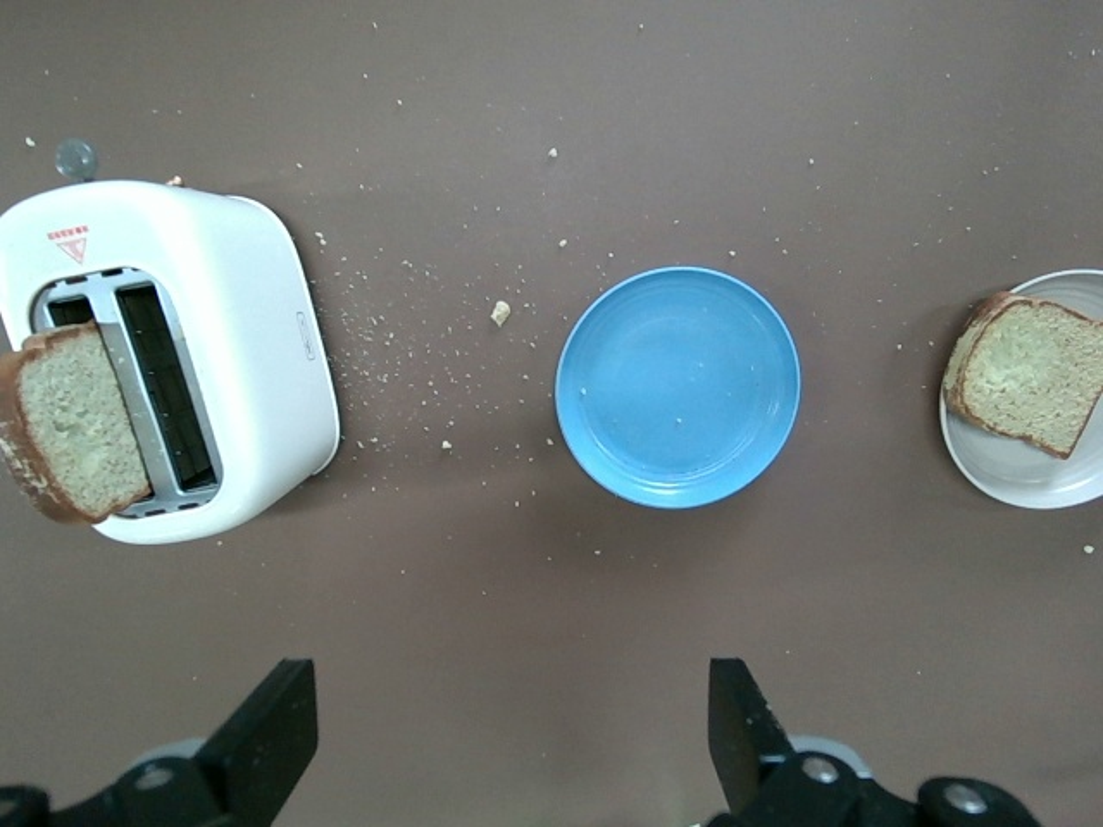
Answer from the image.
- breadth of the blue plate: 20 cm.
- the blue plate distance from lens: 55 cm.
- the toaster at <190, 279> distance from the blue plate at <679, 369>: 36 cm.
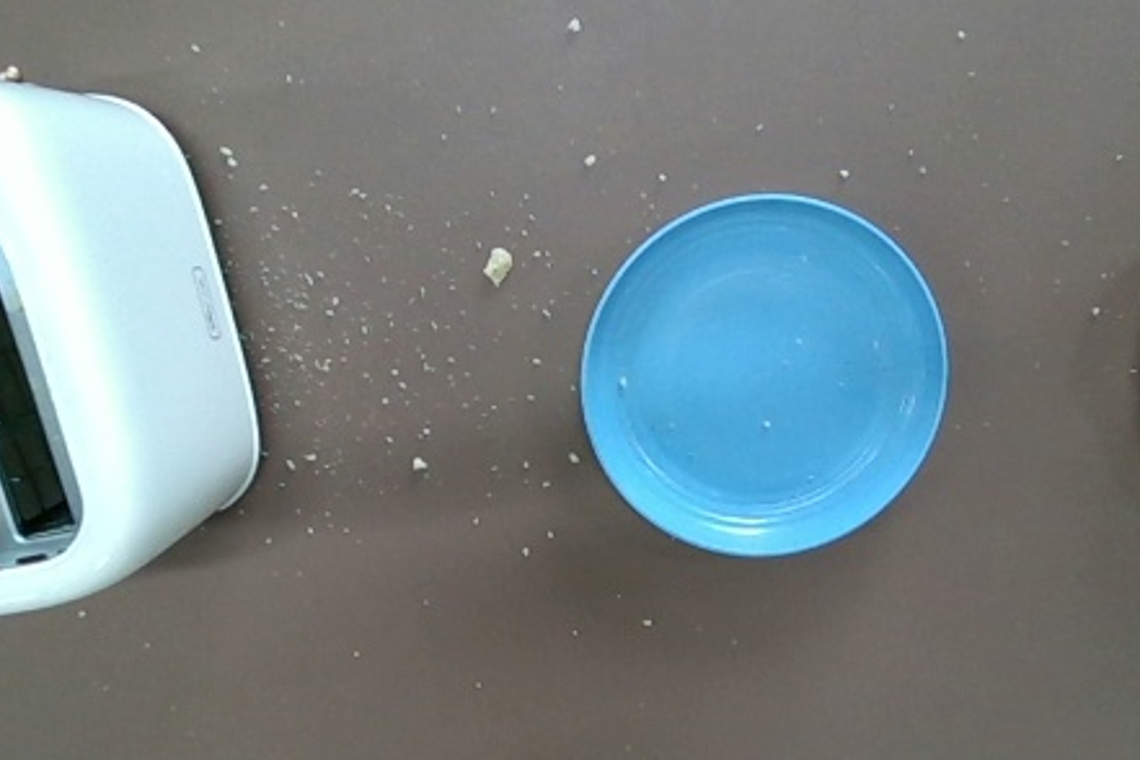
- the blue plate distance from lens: 55 cm.
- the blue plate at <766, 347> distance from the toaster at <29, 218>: 36 cm.
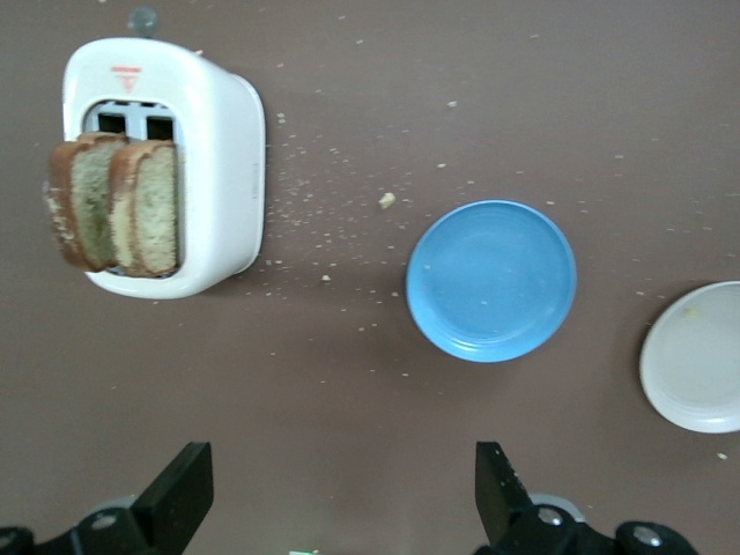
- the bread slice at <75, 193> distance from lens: 33 cm.
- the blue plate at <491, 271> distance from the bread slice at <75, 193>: 43 cm.
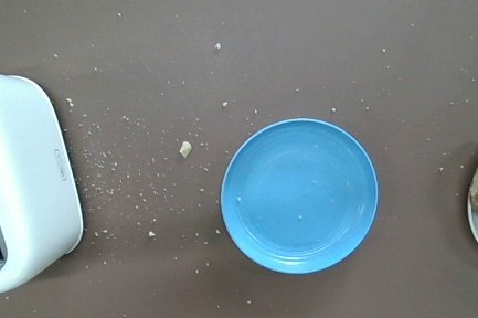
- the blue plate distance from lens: 55 cm.
